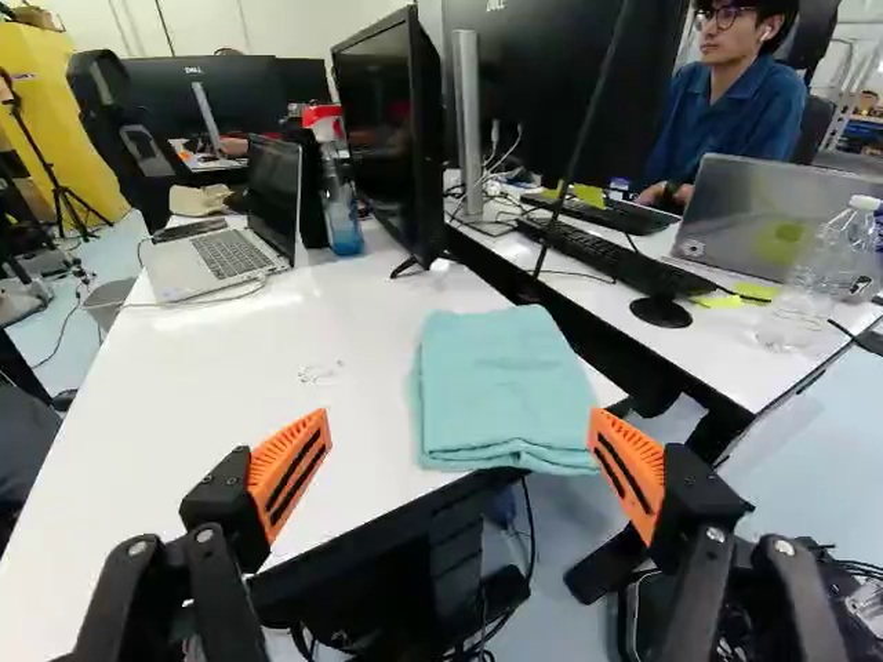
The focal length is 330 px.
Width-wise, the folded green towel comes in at 214 millimeters.
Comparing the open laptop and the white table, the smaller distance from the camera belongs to the white table.
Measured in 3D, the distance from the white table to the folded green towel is 332 millimeters.
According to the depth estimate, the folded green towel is 386 millimeters from the camera.
